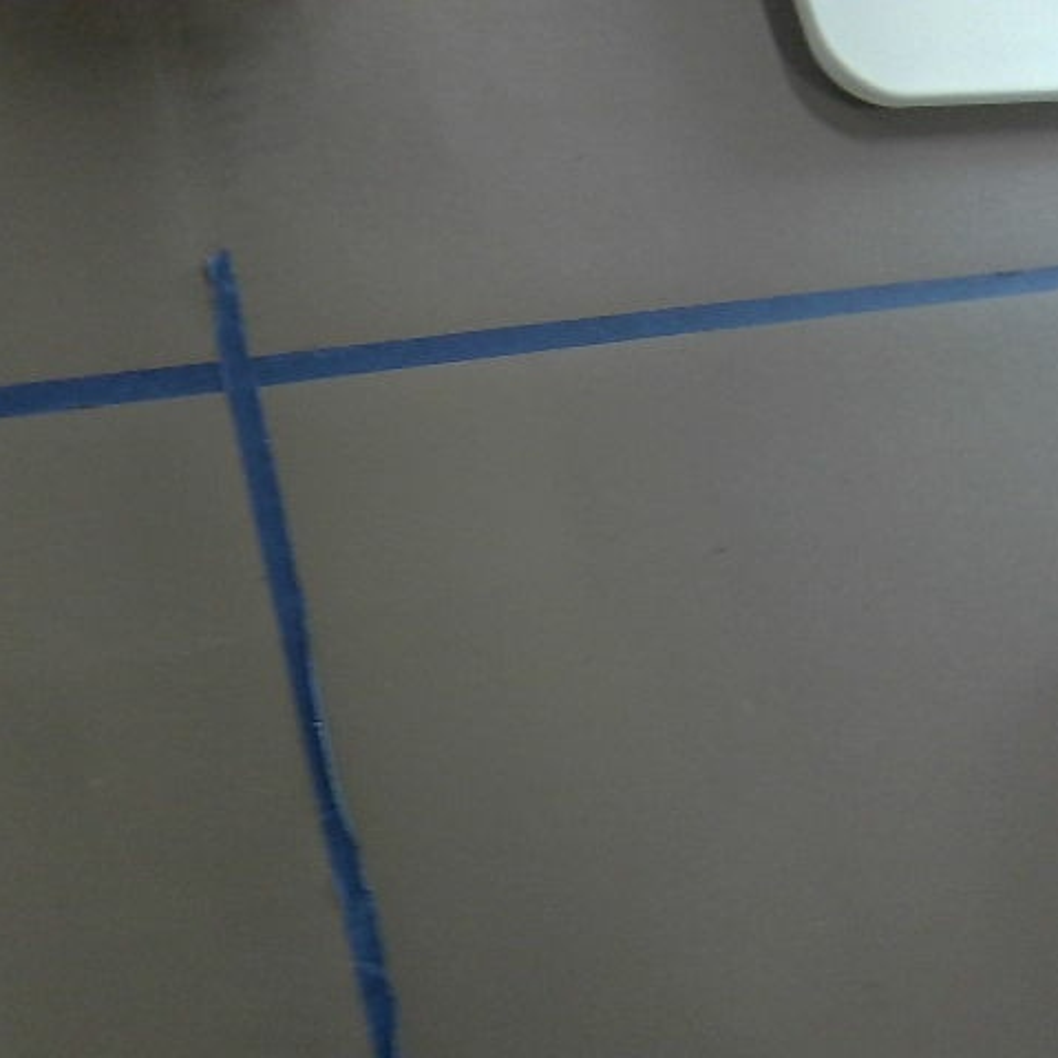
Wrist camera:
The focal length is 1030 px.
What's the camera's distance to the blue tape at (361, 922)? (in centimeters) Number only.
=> 29.6
